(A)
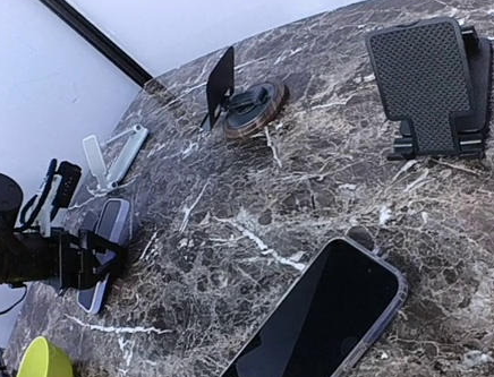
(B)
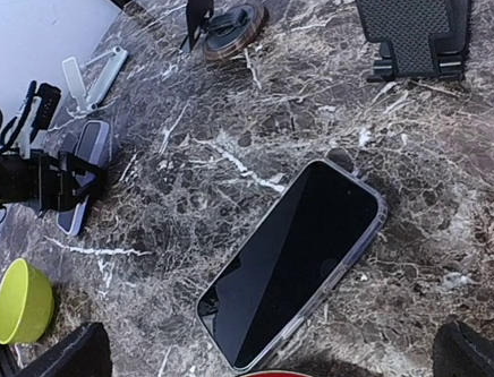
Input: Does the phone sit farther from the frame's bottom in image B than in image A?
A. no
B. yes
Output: B
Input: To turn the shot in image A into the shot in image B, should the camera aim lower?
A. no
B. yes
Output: B
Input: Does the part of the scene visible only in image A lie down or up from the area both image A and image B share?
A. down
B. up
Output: B
